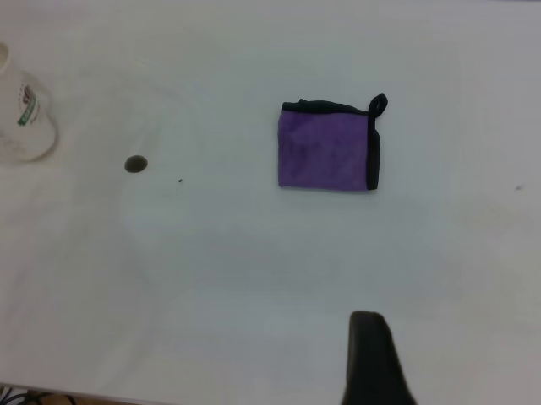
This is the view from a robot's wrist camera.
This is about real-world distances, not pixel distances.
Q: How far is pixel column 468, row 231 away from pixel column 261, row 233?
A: Roughly 0.21 metres
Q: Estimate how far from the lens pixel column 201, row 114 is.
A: Roughly 0.64 metres
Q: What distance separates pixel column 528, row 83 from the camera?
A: Roughly 0.62 metres
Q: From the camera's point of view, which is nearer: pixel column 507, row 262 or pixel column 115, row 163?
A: Pixel column 507, row 262
